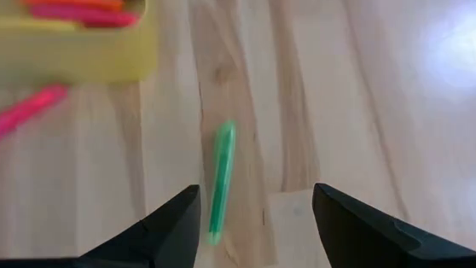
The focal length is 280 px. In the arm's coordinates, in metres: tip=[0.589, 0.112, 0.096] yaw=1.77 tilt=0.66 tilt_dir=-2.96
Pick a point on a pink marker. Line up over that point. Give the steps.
Pink marker: pixel (8, 119)
Spot straight below the gripper: (249, 216)
Gap right in the image: about -0.175 m
Gap up in the image: about 0.065 m
Image right, in the arm's axes = (cos(yaw), sin(yaw)) = (cos(1.77), sin(1.77)) = (-0.198, 0.980)
Image up, in the arm's axes = (-sin(yaw), cos(yaw)) = (-0.980, -0.198)
Move = gap right * image right + gap up * image up = -0.175 * (-0.198, 0.980) + 0.065 * (-0.980, -0.198) = (-0.029, -0.184) m
Target = tip + move = (0.589, 0.112) + (-0.029, -0.184) = (0.560, -0.072) m
Distance to move = sqrt((-0.029)^2 + (-0.184)^2) = 0.186 m
Already lined up (within 0.02 m)? 0.186 >= 0.02, so no
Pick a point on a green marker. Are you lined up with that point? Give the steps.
Green marker: pixel (220, 178)
Spot straight below the gripper: (249, 216)
Gap right in the image: about -0.020 m
Gap up in the image: about 0.026 m
Image right, in the arm's axes = (cos(yaw), sin(yaw)) = (cos(1.77), sin(1.77)) = (-0.198, 0.980)
Image up, in the arm's axes = (-sin(yaw), cos(yaw)) = (-0.980, -0.198)
Move = gap right * image right + gap up * image up = -0.020 * (-0.198, 0.980) + 0.026 * (-0.980, -0.198) = (-0.022, -0.025) m
Target = tip + move = (0.589, 0.112) + (-0.022, -0.025) = (0.567, 0.087) m
Distance to move = sqrt((-0.022)^2 + (-0.025)^2) = 0.033 m
Lined up (within 0.02 m)? 0.033 >= 0.02, so no
